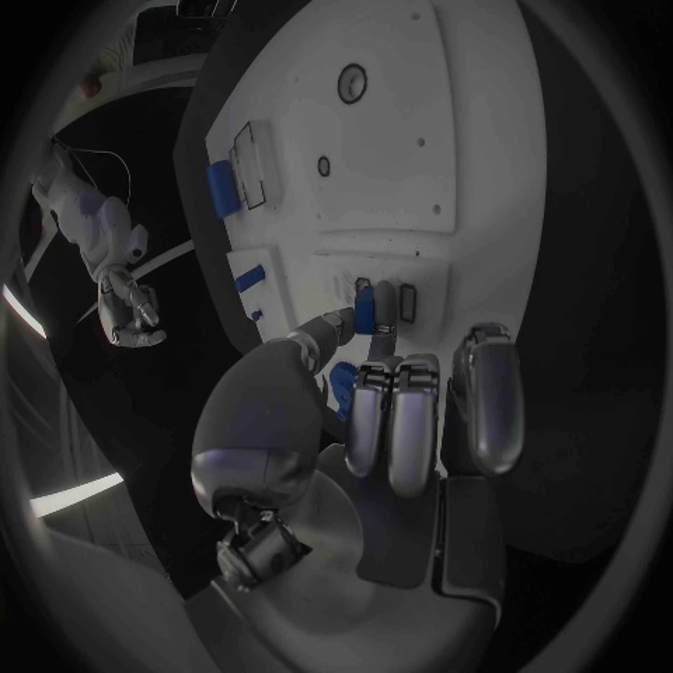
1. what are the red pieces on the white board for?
they're blue, not red
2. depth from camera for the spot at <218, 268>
16.2 in.
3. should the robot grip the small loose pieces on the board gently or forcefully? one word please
gently
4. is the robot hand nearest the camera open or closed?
partly open, fingers a bit curled
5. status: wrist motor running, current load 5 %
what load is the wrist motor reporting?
the wrist motor is reporting a load of 5 %.
